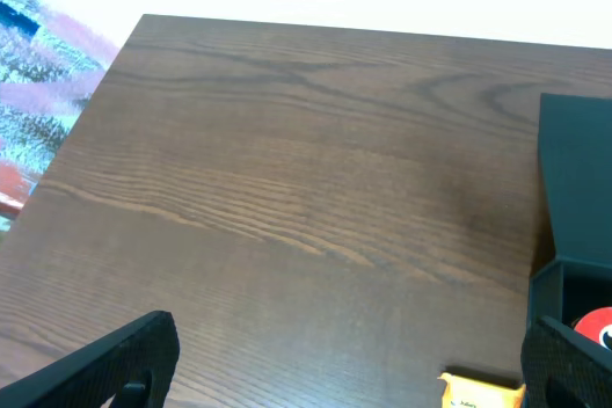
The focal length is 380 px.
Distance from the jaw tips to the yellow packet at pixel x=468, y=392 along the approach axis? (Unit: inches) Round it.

6 in

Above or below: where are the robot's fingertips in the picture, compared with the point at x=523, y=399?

above

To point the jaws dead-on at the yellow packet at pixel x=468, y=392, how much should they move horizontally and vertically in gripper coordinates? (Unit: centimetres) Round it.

11 cm right, 23 cm down

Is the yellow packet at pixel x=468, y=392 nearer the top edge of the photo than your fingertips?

no

